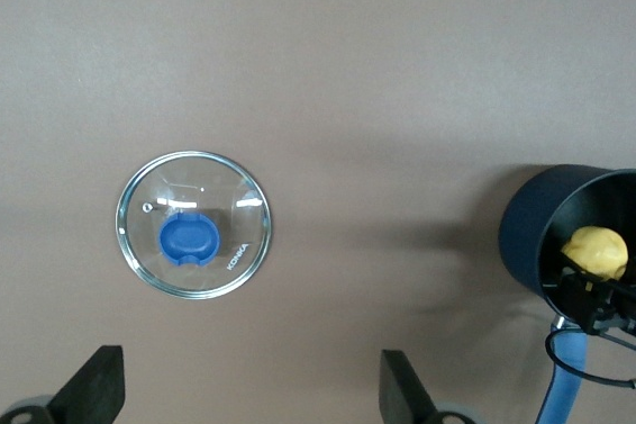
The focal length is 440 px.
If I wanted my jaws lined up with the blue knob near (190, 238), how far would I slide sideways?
Left 8.2 centimeters.
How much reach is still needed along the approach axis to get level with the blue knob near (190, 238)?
Roughly 28.3 centimeters.
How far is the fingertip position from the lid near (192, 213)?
Roughly 34.1 centimeters.
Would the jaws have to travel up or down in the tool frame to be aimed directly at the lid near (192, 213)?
Up.
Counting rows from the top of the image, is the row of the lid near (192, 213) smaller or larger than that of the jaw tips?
Smaller.
